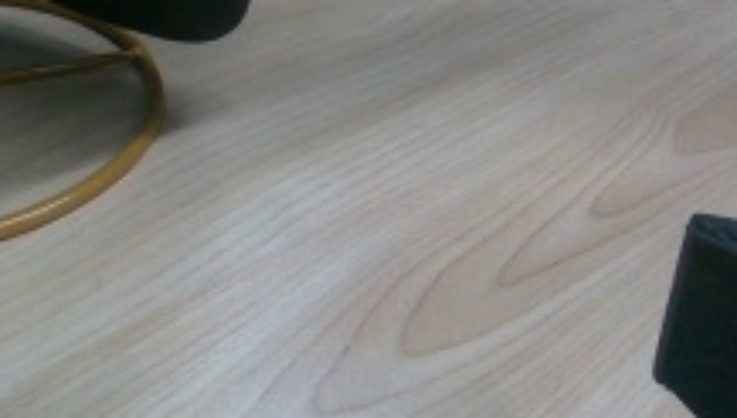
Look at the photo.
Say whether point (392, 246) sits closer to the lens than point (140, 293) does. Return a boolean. false
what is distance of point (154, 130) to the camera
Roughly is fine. 23 cm
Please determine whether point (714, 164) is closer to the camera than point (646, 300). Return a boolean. false
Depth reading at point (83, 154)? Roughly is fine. 21 cm
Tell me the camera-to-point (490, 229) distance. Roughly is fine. 22 cm
